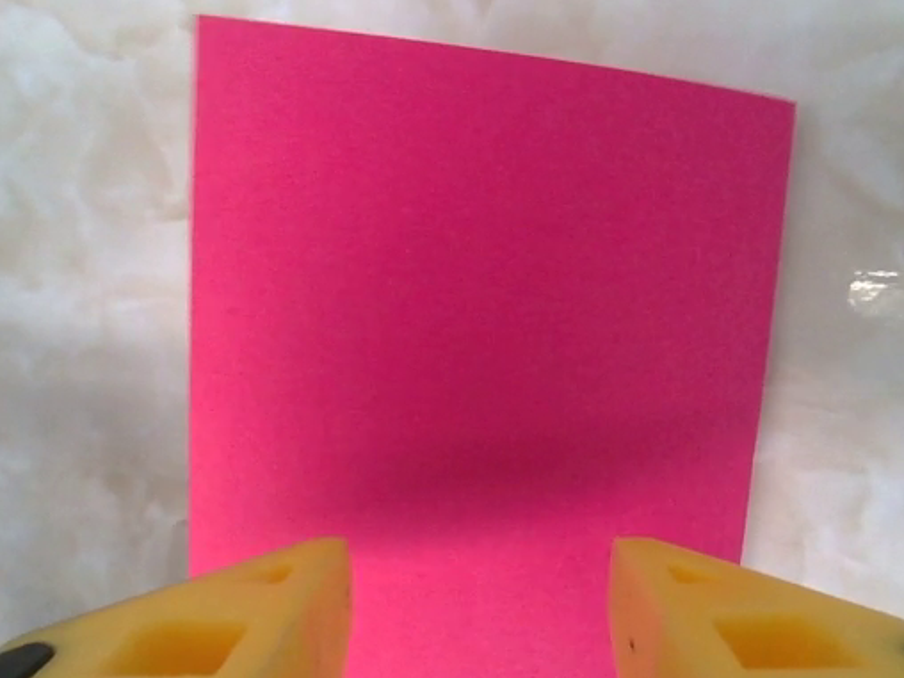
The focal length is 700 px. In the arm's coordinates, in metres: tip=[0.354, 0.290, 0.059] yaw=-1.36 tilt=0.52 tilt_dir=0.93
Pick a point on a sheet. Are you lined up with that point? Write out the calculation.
Sheet: pixel (477, 282)
Where the gripper would land: (550, 489)
Offset right in the picture ~ -0.010 m
Offset up in the picture ~ 0.037 m
Picture right, in the arm's axes = (cos(yaw), sin(yaw)) = (cos(-1.36), sin(-1.36)) = (0.209, -0.978)
Picture up, in the arm's axes = (-sin(yaw), cos(yaw)) = (0.978, 0.209)
Move = offset right * picture right + offset up * picture up = -0.010 * (0.209, -0.978) + 0.037 * (0.978, 0.209) = (0.034, 0.018) m
Goal = tip + move = (0.354, 0.290) + (0.034, 0.018) = (0.388, 0.308) m
Length of the move = sqrt(0.034**2 + 0.018**2) = 0.038 m
Lined up (within 0.02 m)? 0.038 >= 0.02, so no
